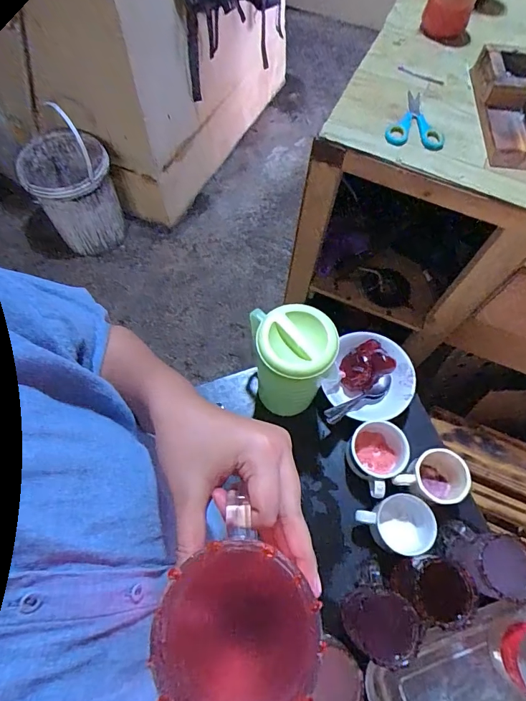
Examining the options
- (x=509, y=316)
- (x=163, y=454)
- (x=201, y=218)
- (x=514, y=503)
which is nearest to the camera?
(x=163, y=454)

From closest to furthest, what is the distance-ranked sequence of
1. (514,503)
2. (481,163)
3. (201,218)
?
(481,163) < (514,503) < (201,218)

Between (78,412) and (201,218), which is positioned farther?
(201,218)

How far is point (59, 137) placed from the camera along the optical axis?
5.361ft

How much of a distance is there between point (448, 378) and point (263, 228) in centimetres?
116.2

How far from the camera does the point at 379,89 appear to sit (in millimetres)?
614

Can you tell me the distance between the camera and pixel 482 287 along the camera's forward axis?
663 millimetres

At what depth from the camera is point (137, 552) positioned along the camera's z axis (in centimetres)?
27.4

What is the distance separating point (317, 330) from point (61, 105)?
1.534 m

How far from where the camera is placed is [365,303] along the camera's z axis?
2.800 feet

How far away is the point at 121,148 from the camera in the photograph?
160.1cm

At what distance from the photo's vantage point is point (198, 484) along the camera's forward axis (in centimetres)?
25.6

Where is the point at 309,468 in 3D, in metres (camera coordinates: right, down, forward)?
(0.077, 0.194, 0.678)

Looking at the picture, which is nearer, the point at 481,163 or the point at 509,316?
the point at 481,163

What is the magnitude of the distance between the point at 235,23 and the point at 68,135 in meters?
0.767

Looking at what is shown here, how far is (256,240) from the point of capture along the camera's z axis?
183.7 centimetres

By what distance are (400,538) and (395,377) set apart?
254 millimetres

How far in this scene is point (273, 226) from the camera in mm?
1837

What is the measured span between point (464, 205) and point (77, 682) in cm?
63.4

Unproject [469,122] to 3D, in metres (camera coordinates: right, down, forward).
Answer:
(0.295, -0.325, 0.587)

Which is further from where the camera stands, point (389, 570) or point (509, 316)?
point (509, 316)

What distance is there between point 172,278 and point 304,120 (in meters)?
1.146

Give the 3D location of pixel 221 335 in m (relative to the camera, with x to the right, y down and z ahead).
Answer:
(-0.173, -0.060, 1.693)
